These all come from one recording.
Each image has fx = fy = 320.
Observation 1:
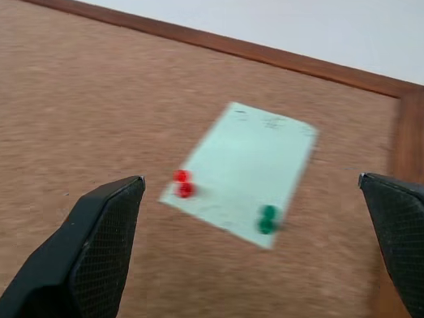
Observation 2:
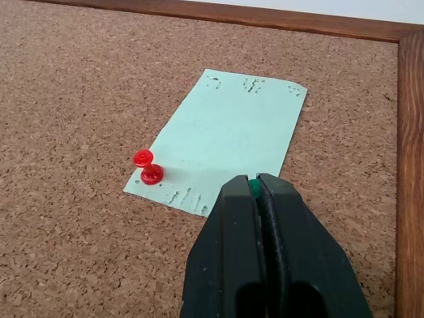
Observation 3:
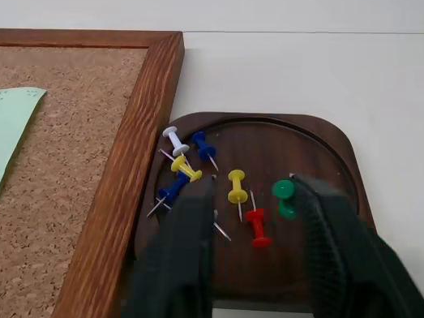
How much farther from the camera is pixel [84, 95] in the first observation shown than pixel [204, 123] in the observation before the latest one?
0.054 m
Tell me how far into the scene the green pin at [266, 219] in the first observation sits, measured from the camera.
0.130 m
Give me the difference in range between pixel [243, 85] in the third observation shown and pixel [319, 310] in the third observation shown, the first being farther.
0.118 m
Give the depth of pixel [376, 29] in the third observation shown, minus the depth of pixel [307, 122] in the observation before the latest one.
0.106 m
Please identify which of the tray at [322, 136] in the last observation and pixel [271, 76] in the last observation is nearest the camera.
the tray at [322, 136] in the last observation
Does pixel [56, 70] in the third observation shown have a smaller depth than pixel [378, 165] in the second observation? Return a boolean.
false
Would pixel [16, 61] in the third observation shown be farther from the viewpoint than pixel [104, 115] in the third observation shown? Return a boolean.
true
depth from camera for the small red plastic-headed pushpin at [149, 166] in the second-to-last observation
0.107 m
